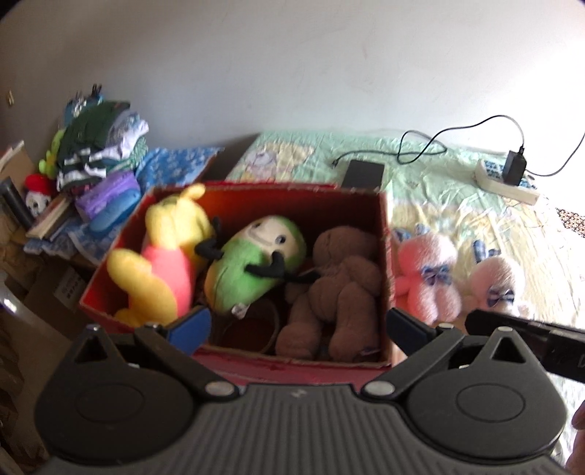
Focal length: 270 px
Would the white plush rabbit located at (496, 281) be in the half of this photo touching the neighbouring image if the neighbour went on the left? No
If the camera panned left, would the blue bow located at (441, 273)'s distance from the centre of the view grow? Yes
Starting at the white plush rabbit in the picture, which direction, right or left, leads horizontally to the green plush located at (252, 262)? Left
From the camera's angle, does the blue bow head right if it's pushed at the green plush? No
